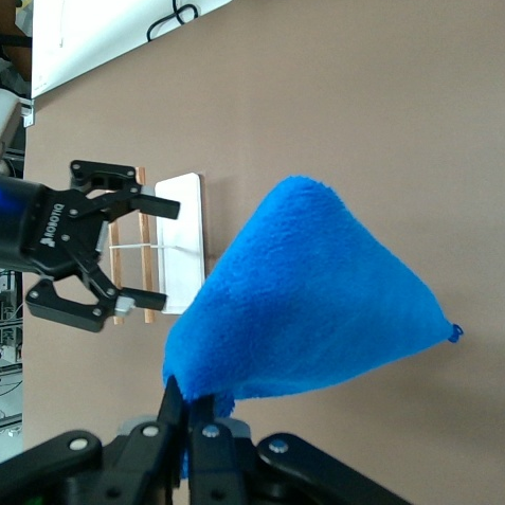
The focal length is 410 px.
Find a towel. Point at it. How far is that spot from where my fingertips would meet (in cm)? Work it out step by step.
Where the fingertips would meet: pixel (193, 401), depth ≈ 16.4 cm
Towel: pixel (306, 304), depth ≈ 13.0 cm
Forward = object depth − fingertip depth = 13.0 − 16.4 = -3.4 cm
Right of the fingertips ≈ 3.8 cm
Down from the fingertips ≈ -4.3 cm
Total distance = √(forward² + right² + down²) = √((-3.4)² + 3.8² + (-4.3)²) = 6.7 cm
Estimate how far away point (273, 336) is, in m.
0.129
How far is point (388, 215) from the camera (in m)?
0.489
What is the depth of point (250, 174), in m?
0.619
